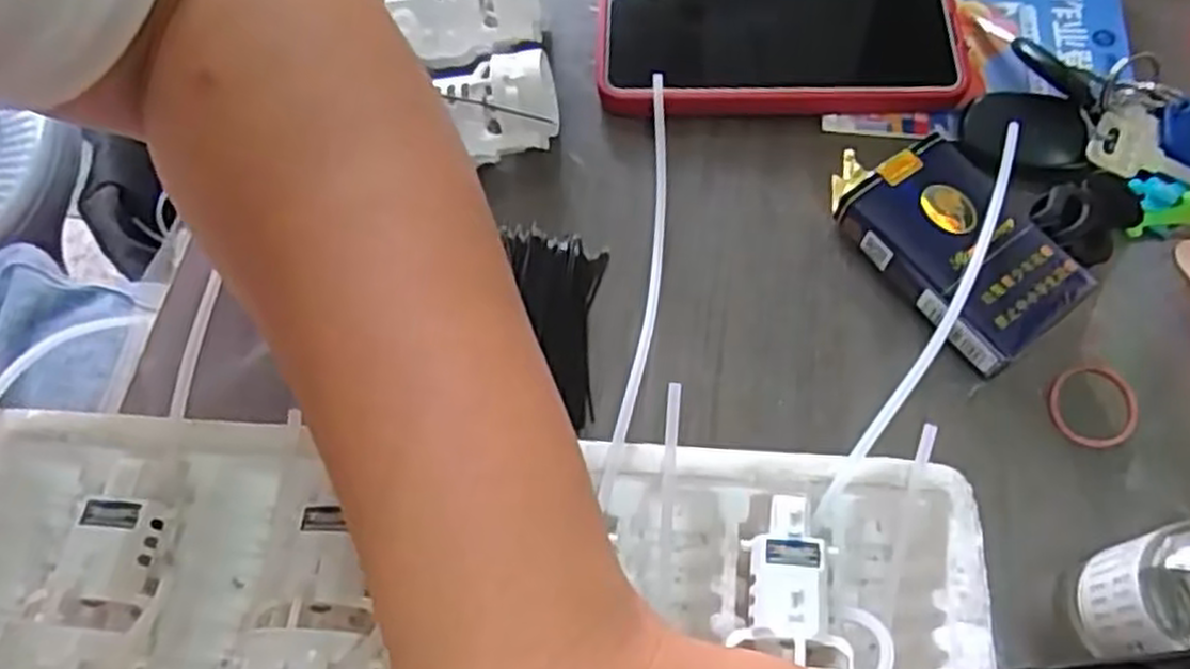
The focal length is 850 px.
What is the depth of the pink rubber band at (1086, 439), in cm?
31.1
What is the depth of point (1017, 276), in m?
0.311
